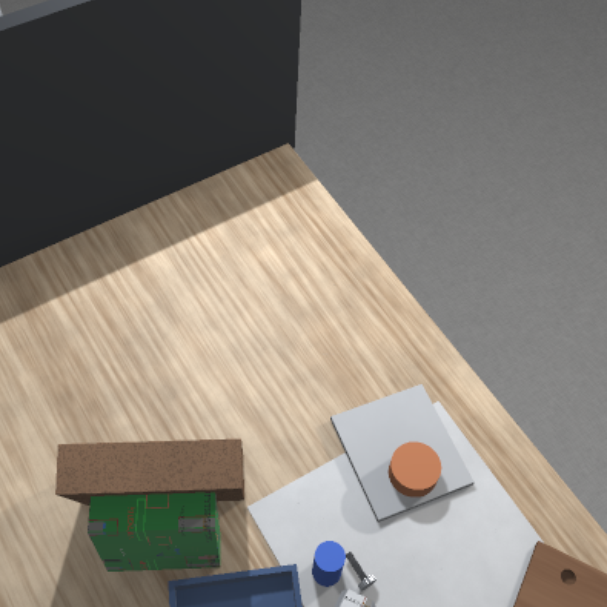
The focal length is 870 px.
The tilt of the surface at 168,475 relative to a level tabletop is 16 degrees.
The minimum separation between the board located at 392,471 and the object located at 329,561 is 6 centimeters.
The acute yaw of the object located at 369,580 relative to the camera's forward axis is 36 degrees.
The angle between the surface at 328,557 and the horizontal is 0 degrees.
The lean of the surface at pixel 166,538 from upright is 0 degrees.
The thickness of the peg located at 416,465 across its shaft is 5 centimeters.
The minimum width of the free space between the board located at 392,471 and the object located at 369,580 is 5 centimeters.
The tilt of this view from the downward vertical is 33 degrees.
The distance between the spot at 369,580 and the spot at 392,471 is 12 centimeters.
